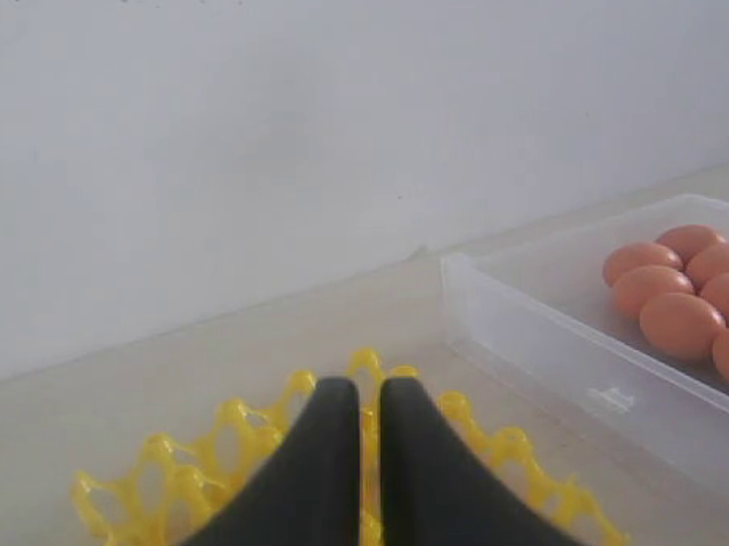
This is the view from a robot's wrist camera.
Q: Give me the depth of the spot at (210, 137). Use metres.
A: The distance between the lens and the spot at (210, 137) is 0.497 metres.
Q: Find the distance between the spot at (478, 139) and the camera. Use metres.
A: The z-distance from the camera to the spot at (478, 139) is 0.618 metres.
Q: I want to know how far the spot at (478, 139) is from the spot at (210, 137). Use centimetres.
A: The Euclidean distance from the spot at (478, 139) to the spot at (210, 137) measures 22.4 centimetres.
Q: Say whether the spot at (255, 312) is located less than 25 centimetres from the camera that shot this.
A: no
